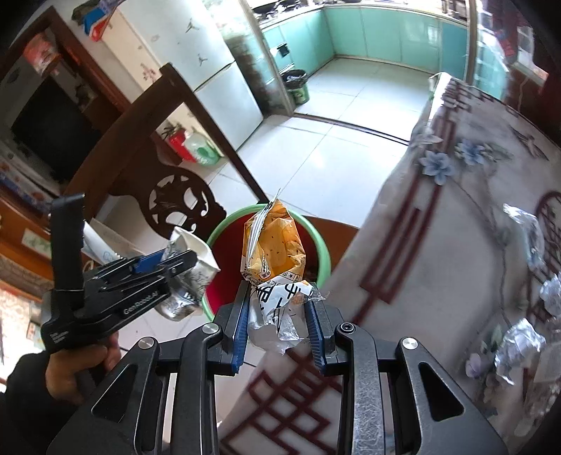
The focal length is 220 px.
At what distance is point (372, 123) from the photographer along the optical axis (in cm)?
129.4

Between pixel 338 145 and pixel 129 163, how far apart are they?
1.258m

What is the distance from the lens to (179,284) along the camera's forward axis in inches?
8.02

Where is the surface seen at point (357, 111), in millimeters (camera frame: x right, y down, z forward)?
(624, -918, 1399)

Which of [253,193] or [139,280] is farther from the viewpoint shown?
[253,193]

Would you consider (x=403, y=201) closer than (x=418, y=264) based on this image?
No

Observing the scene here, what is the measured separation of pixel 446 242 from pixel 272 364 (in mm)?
251

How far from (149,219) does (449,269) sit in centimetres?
52.3

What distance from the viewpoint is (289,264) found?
116 millimetres

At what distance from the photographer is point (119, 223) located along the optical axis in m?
1.768

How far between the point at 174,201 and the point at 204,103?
43.26 inches

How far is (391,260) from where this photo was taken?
215 millimetres

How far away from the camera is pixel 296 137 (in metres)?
1.449

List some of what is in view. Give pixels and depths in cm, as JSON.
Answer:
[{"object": "flowered cloth", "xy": [456, 228], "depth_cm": 19.8}, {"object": "bin", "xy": [324, 259], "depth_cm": 32.0}, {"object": "cup", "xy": [197, 279], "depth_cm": 21.5}]

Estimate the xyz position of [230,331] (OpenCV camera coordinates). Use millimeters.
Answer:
(-18, 41, 78)

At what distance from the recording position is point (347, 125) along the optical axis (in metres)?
1.357

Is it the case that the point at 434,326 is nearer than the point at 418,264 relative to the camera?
Yes

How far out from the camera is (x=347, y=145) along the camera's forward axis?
4.175 feet
